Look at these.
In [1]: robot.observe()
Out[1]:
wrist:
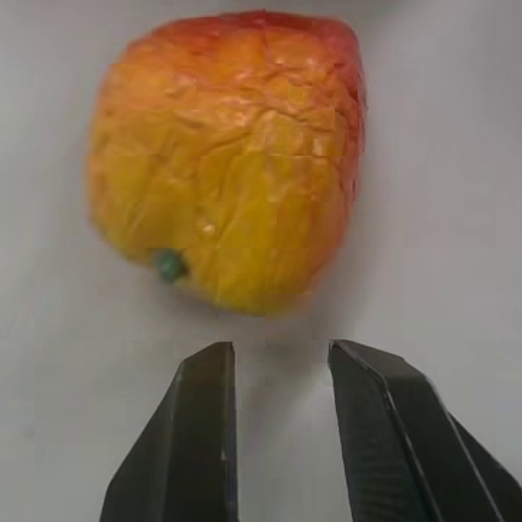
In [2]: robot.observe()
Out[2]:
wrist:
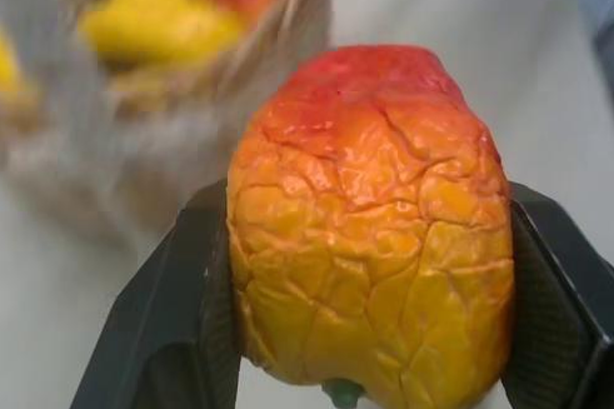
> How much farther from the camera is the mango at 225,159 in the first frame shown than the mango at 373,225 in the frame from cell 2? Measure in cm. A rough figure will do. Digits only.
3
